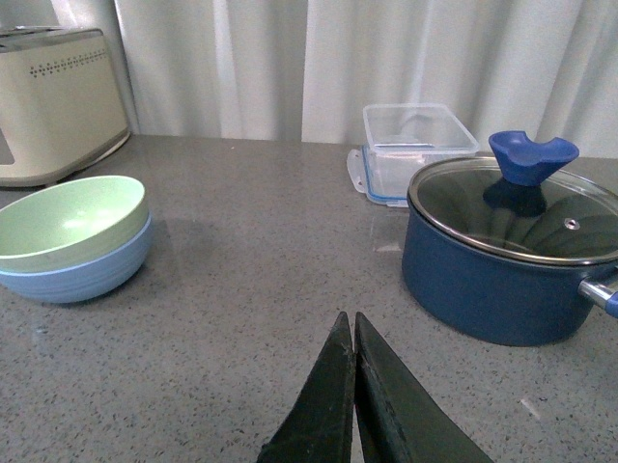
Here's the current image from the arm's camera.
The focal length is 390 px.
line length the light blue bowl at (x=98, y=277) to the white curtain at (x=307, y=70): 46.5 centimetres
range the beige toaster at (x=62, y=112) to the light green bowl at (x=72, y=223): 22.5 centimetres
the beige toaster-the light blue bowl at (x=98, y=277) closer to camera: the light blue bowl
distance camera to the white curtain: 61.8 centimetres
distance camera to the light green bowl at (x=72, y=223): 38.0 centimetres
